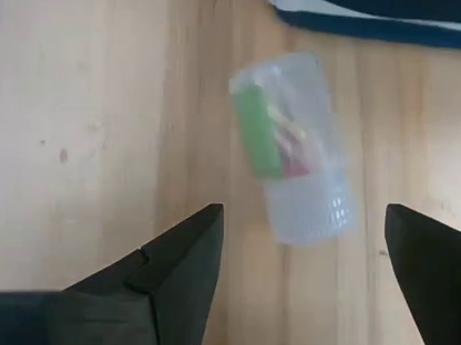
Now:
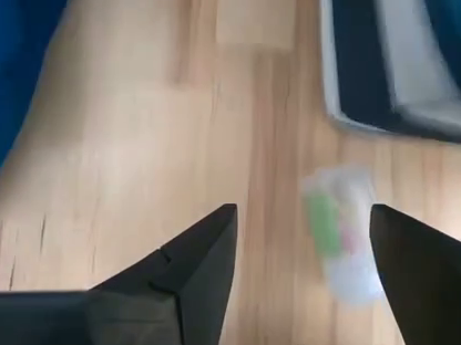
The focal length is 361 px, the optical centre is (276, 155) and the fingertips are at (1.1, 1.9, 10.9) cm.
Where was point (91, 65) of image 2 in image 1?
out of view
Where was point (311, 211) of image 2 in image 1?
[242, 114]
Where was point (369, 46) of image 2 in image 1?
out of view
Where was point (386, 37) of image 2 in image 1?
out of view
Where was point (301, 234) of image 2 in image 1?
[238, 164]
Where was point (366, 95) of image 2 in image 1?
out of view
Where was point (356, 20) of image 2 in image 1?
out of view
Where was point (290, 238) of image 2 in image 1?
[223, 175]
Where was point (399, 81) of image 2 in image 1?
out of view
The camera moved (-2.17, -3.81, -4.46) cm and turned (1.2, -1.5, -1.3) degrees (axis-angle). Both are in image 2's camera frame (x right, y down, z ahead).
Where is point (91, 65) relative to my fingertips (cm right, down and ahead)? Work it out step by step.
In image 1: out of view, so can't triangulate
Depth by eye ≈ 16.9 cm
Right of the camera = (x − centre x) × depth / focal length = (91 − 276) × 16.9 / 361 = -8.7 cm
Down from the camera = (y − centre y) × depth / focal length = (65 − 155) × 16.9 / 361 = -4.2 cm
From the fingertips = (right, down, depth) − fingertips = (-8.7, -4.2, 16.9) − (1.1, 1.9, 10.9) = (-9.8, -6.1, 6.0) cm
Between the fingers? no
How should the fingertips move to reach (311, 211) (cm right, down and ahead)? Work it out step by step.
In image 1: (242, 114)
Lens distortion: small
Corrected for the turn = (242, 114) rotated by (-1.2, 1.5, 1.3) degrees = (252, 121)
Disparity in y = 121 − 211 = -90 px
Pixels from centre = 121 − 155 = -34 px
Depth = (focal length × move down − pixels from centre × move ahead) / disparity = (361 × (-3.81) − (-34) × (-4.46)) / (-90) = (-1375.41 − 151.64) / (-90) = -1527.05 / (-90) = 17.0 cm
Right of the camera = (x − centre x) × depth / focal length = (311 − 276) × 17.0 / 361 = 1.6 cm
Down from the camera = (y − centre y) × depth / focal length = (211 − 155) × 17.0 / 361 = 2.6 cm
From the fingertips = (right, down, depth) − fingertips = (1.6, 2.6, 17.0) − (1.1, 1.9, 10.9) = (0.5, 0.7, 6.1) cm
Between the fingers? no
